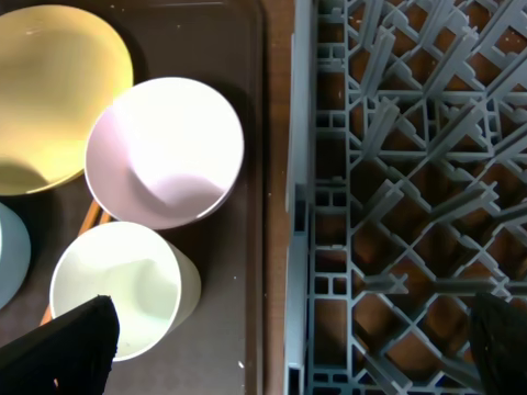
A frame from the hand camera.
1. In terms of horizontal position, is the yellow plate seen at column 36, row 72 to the right of the gripper? Yes or no?
No
2. As seen in this image, should the gripper go down or up to line up with the yellow plate seen at column 36, row 72?
up
3. Moving the gripper 19 centimetres ahead, are its fingertips carried past the yellow plate seen at column 36, row 72? Yes or no?
No
